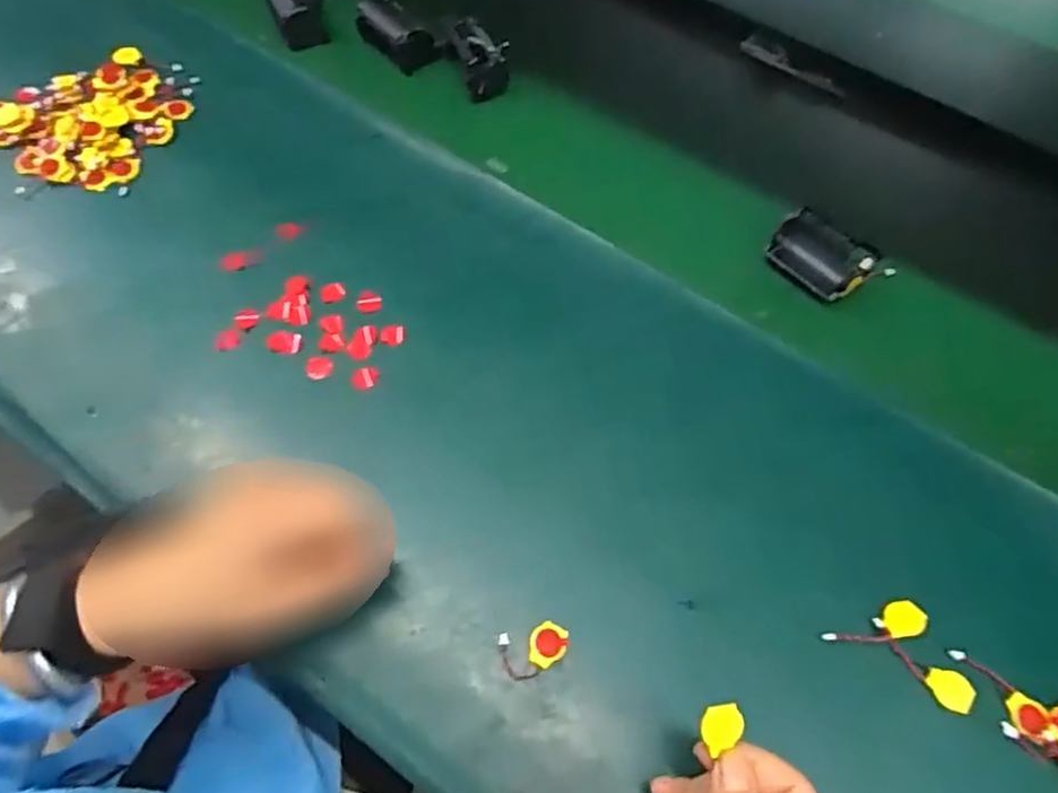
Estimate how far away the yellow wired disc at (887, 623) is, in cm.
42.1
